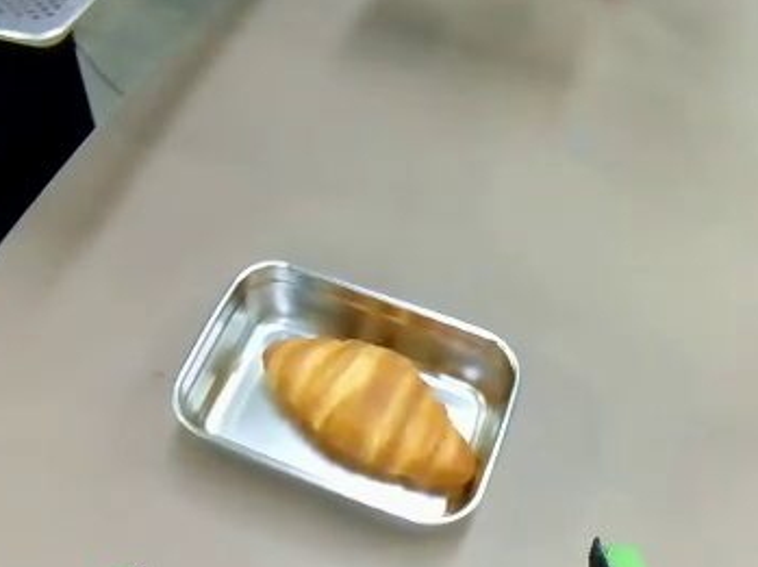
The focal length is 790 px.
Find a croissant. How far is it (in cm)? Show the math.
Pixel: (357, 398)
Opposite edges: (299, 339), (454, 494)
Size in the image = sqrt((454 - 299)^2 + (494 - 339)^2) = 219 px
True size ≈ 13.4 cm
Depth = focal length * true size / size in the image = 790 * 13.4 / 219 = 48.3 cm
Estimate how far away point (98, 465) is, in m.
0.473
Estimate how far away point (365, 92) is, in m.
0.652
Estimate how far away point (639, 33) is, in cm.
72.4
